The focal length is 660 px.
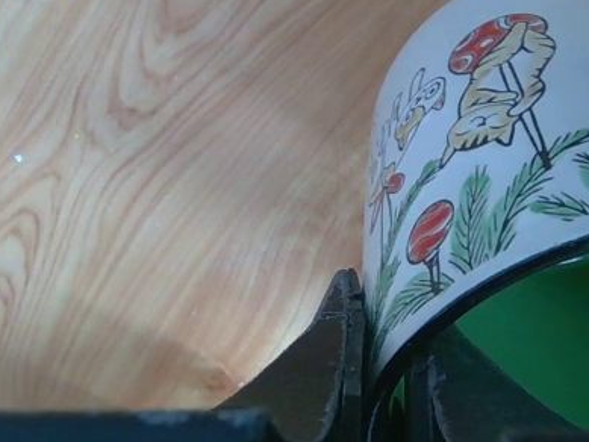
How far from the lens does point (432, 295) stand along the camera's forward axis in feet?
0.31

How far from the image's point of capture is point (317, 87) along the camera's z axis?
0.754ft

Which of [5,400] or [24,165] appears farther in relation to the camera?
[5,400]

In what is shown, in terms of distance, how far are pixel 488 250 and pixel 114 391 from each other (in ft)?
0.73

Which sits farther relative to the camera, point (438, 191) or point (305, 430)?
point (438, 191)

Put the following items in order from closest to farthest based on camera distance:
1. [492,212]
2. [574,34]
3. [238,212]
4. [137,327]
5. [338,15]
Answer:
[492,212], [574,34], [338,15], [238,212], [137,327]

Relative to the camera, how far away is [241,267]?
0.26 meters

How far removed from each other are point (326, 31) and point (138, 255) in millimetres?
109

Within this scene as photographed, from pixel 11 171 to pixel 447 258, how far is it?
20.0 centimetres

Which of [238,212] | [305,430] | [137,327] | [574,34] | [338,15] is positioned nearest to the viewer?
[305,430]

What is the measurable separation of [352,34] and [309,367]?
0.16 meters

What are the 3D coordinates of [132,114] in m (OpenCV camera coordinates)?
(-0.056, -0.038, 0.240)

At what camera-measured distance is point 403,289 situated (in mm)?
103

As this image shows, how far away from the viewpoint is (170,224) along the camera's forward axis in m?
0.25

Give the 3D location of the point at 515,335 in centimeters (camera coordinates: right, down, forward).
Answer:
(5.5, 2.9, 15.7)

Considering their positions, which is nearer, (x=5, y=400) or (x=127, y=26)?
(x=127, y=26)

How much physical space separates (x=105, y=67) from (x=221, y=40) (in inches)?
1.64

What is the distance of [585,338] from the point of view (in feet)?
0.52

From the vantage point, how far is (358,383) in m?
0.09

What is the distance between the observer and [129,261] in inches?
10.23

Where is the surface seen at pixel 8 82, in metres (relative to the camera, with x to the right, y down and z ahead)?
(-0.097, -0.048, 0.242)

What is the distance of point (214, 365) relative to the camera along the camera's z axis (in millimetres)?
271
